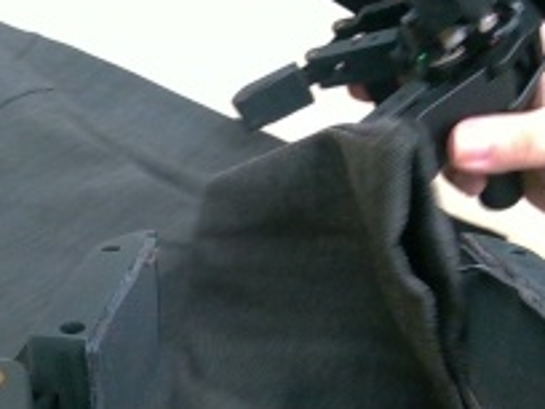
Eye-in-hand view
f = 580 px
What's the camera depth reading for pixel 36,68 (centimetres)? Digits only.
33.4

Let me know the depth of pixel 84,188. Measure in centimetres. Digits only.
28.7

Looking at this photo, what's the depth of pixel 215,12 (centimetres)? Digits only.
42.8

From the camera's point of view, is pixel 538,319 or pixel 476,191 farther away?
pixel 476,191

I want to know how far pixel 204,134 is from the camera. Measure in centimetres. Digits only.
33.8

